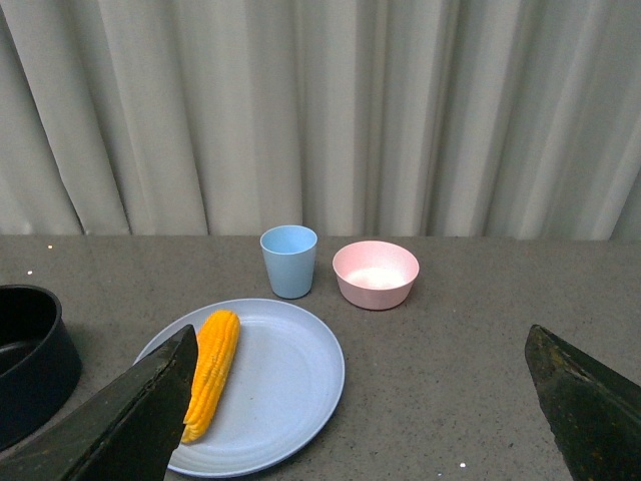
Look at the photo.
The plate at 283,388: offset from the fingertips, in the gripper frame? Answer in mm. Using the gripper's own axes, the move from the fingertips to the plate at 283,388 is 48 mm to the left, 273 mm down and 213 mm forward.
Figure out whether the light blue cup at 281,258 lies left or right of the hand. Should be left.
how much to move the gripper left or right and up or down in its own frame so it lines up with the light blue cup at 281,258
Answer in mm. It's 59 mm to the left and 201 mm down in the gripper's frame.
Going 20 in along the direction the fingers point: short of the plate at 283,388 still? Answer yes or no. No.
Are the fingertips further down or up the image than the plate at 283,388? In the image, the fingertips appear further up.
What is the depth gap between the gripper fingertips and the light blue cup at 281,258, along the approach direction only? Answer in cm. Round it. Still 36 cm.
